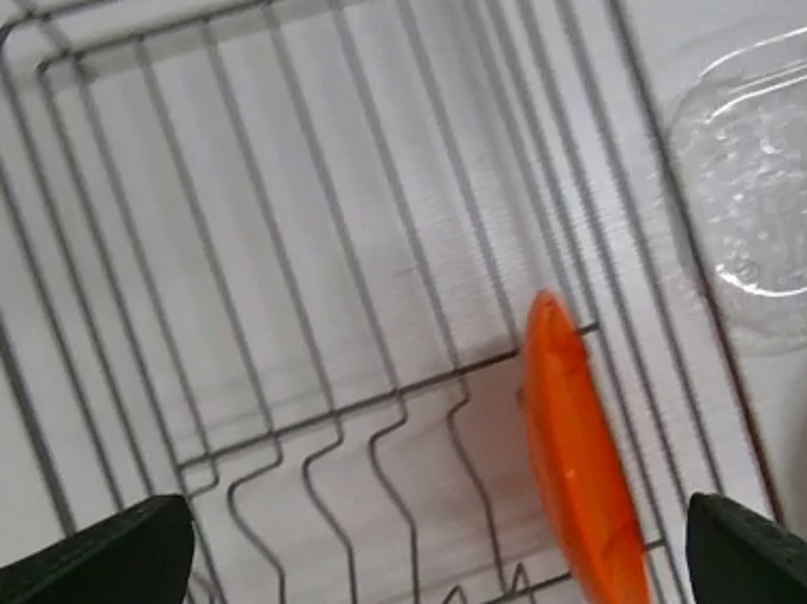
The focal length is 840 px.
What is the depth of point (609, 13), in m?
0.416
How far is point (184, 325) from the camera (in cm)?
39.9
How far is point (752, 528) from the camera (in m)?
0.125
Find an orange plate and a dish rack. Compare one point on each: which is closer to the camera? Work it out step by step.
Orange plate: pixel (590, 506), depth: about 30.2 cm
Dish rack: pixel (272, 154), depth: about 40.1 cm
Compare the depths: 30.2 < 40.1
Closer: orange plate
